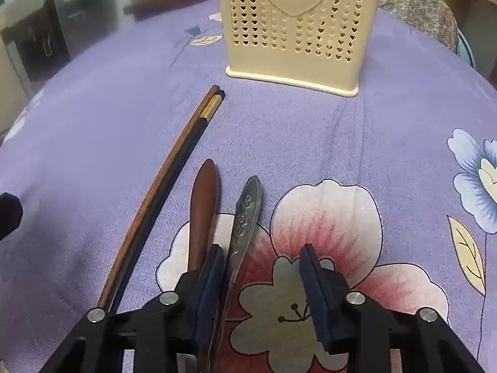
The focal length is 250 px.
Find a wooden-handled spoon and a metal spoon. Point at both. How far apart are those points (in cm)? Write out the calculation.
Wooden-handled spoon: pixel (204, 210), depth ≈ 13.3 cm
Metal spoon: pixel (243, 226), depth ≈ 13.0 cm
Offset across the image ≈ 2.3 cm
Depth offset = 13.3 - 13.0 = 0.3 cm
Total distance = sqrt(offset across the image^2 + depth offset^2) = sqrt(2.3^2 + 0.3^2) = 2.3 cm
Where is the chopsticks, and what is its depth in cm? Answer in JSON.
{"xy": [175, 165], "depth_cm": 16.2}
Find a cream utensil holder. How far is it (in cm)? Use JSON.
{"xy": [294, 6], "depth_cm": 15.9}
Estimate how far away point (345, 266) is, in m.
0.124
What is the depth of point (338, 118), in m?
0.194
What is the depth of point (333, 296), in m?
0.080
